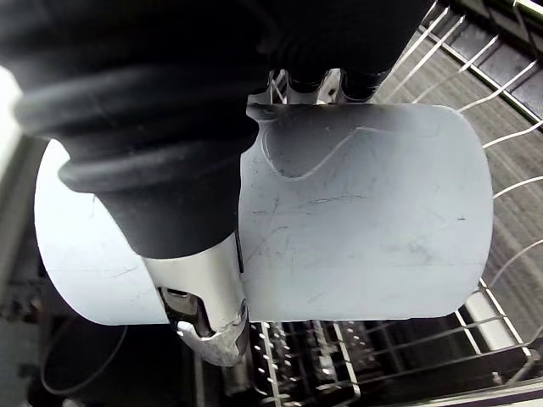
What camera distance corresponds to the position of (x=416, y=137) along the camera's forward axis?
3.29 inches

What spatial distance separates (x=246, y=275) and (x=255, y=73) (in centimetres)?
5.8

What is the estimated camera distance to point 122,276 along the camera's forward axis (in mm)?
84

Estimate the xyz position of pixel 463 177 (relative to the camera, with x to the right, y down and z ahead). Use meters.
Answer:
(0.063, -0.011, 0.082)

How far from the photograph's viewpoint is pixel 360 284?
0.281ft

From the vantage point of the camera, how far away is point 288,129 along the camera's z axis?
0.08 m

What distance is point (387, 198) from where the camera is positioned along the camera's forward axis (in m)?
0.08

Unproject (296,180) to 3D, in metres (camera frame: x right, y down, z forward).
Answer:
(0.010, -0.010, 0.081)

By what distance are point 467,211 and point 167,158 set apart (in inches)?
3.49

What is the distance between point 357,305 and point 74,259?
0.303 ft

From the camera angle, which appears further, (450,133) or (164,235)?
(450,133)

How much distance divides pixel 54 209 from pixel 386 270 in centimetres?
10.5

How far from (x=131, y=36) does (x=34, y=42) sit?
0.01m

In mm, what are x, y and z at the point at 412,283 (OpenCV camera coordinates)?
(49, 23, 85)

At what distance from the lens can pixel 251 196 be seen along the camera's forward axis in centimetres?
7.8

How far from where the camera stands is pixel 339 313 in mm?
87

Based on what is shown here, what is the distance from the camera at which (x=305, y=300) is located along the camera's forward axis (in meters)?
0.09

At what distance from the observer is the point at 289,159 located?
0.08 m

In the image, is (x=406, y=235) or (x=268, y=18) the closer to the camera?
(x=268, y=18)

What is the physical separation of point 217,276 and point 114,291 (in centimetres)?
4.0
